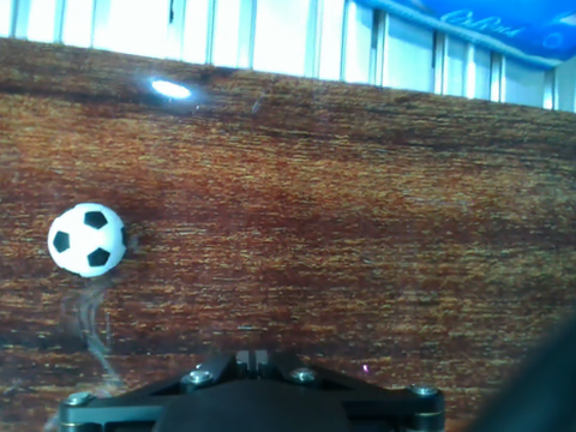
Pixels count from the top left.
- To grasp the soccer ball at (85, 238), what opening width is needed (centimeters)? Format: JSON
- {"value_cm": 3.3}
- From the camera, how far is the soccer ball at (85, 238) (centimeters)? Format: JSON
- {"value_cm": 24.6}
